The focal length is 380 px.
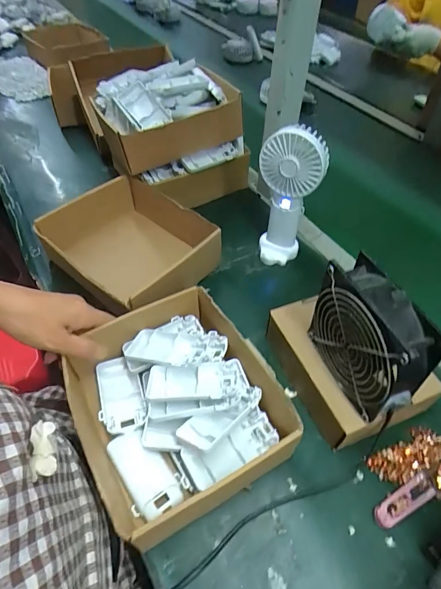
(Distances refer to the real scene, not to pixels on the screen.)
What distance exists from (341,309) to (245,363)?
0.126 meters

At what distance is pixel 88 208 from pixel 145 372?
35.1cm

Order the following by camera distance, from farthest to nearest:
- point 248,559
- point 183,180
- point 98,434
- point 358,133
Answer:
1. point 358,133
2. point 183,180
3. point 98,434
4. point 248,559

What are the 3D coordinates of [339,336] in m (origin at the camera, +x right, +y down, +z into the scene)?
(0.118, 0.041, 0.371)

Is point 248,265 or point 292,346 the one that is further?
point 248,265

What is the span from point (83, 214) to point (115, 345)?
1.032ft

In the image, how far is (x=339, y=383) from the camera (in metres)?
0.399

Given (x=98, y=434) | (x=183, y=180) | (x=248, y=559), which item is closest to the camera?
(x=248, y=559)

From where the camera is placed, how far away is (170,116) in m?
0.595

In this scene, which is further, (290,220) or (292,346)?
(290,220)

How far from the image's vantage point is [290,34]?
0.490m

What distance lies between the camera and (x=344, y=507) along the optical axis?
0.369 metres

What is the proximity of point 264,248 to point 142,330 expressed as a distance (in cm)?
24.7

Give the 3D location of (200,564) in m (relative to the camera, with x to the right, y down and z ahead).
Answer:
(-0.018, 0.243, 0.338)

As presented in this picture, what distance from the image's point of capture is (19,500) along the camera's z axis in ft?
0.779

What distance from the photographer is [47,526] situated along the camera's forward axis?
25.6 cm

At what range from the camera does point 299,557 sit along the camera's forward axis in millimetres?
343

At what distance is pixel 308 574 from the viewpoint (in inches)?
13.17

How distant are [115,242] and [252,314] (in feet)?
0.923

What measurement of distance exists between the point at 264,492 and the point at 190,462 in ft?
0.265

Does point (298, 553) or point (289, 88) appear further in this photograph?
point (289, 88)

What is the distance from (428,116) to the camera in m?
0.817

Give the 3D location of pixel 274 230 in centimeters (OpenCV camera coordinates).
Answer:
(8.3, -10.0, 58.4)
